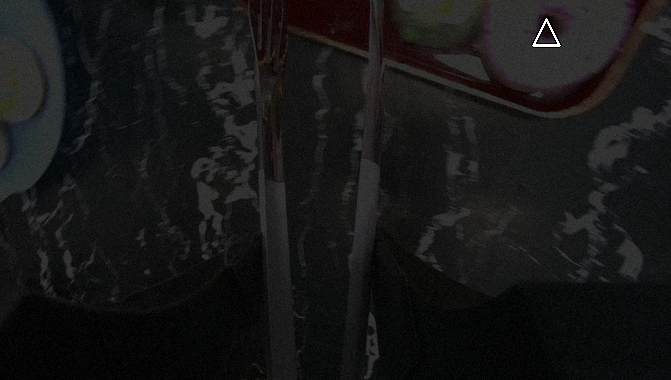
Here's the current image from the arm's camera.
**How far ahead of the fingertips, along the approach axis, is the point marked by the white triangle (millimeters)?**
95 millimeters.

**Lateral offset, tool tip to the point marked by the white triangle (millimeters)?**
Probably 119 millimeters right.

